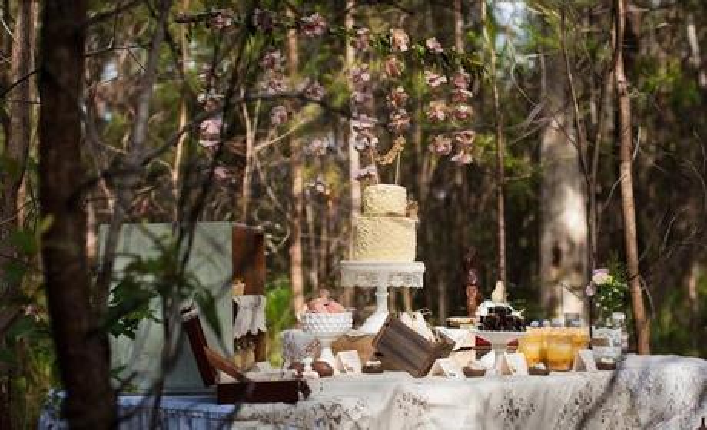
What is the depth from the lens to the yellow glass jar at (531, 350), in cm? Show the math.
Opposite edges: (530, 330), (530, 366)
True span parallel to the image plane ~ 16.0 cm
Span in the image = 366 - 330 = 36 px
Focal length ~ 1360 px
Distance = focal length * true span / span in the image = 1360 * 16.0 / 36 = 604.4 cm
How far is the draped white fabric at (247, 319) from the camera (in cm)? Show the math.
Opposite edges: (250, 294), (250, 335)
True span parallel to the image plane ~ 18.7 cm
Span in the image = 335 - 294 = 41 px
Distance = focal length * true span / span in the image = 1360 * 18.7 / 41 = 620.3 cm
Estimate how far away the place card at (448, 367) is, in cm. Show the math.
Opposite edges: (428, 373), (464, 376)
True span parallel to the image plane ~ 15.6 cm
Span in the image = sqrt((464 - 428)**2 + (376 - 373)**2) = 36 px
Distance = focal length * true span / span in the image = 1360 * 15.6 / 36 = 589.3 cm
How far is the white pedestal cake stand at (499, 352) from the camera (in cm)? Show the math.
Opposite edges: (476, 334), (524, 334)
True span parallel to the image plane ~ 22.3 cm
Span in the image = 524 - 476 = 48 px
Distance = focal length * true span / span in the image = 1360 * 22.3 / 48 = 631.8 cm
